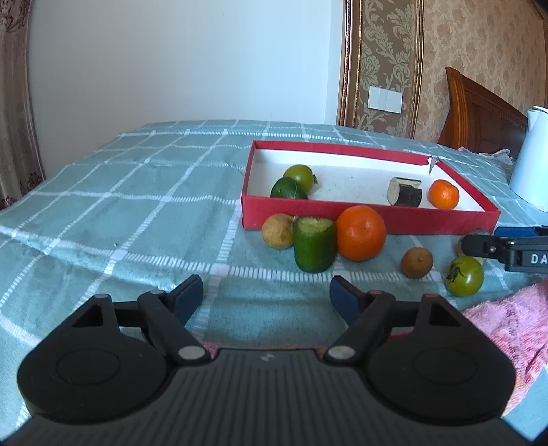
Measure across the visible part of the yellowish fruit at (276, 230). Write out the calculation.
True span ≈ 2.8 cm
Opposite edges: (276, 249), (277, 213)
Span in pixels = √((277 − 276)² + (249 − 213)²) = 36 px
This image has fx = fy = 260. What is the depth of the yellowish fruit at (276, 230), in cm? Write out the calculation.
Depth = focal length × true span ÷ span in pixels = 260 × 2.8 ÷ 36 = 20.2 cm
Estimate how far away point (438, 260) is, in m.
0.196
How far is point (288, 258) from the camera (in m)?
0.199
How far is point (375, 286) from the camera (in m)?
0.170
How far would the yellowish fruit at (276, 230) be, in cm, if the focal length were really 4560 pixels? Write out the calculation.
Depth = focal length × true span ÷ span in pixels = 4560 × 2.8 ÷ 36 = 354.7 cm
